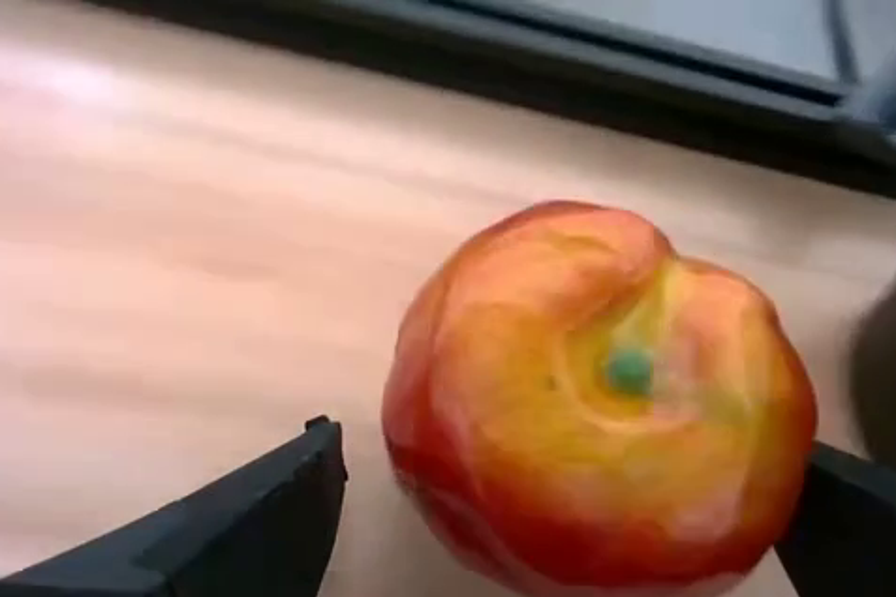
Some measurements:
Lining up with the red-yellow peach at column 602, row 402 — what's the left/right and up/down move for the gripper? Write numbers in words.
Answer:
right: one millimetre; up: twenty-four millimetres
